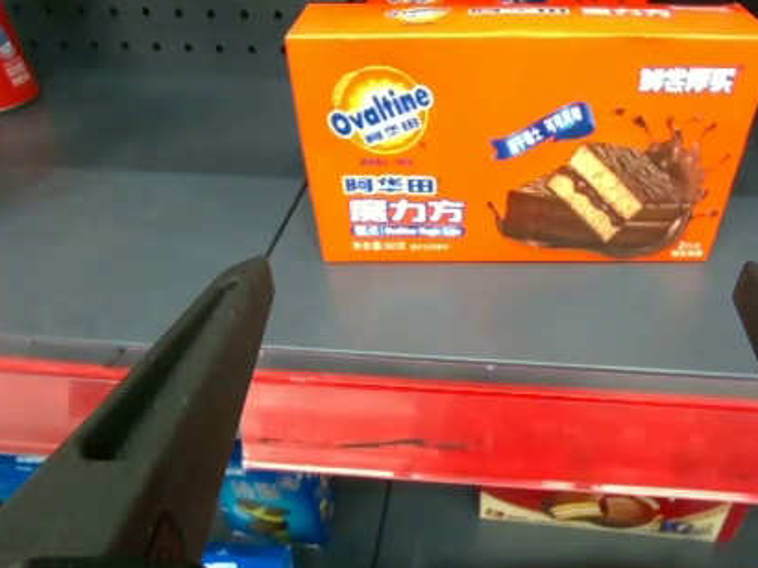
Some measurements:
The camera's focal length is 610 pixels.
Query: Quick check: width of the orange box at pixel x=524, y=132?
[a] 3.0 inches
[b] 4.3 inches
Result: [b]
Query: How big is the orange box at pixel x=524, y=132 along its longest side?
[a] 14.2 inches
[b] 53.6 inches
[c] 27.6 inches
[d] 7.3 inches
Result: [d]
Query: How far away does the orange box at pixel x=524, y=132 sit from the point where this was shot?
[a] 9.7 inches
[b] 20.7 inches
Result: [a]
